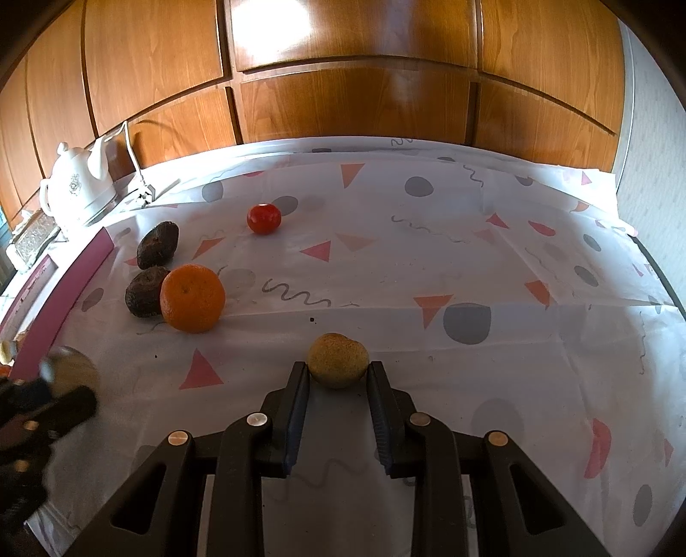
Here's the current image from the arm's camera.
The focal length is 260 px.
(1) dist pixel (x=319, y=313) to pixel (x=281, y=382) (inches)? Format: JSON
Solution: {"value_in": 1.9}
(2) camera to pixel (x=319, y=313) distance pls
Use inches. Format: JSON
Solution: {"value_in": 6.0}
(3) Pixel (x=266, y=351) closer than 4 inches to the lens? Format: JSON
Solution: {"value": false}
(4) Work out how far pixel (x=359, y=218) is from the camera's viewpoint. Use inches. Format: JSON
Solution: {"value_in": 8.8}
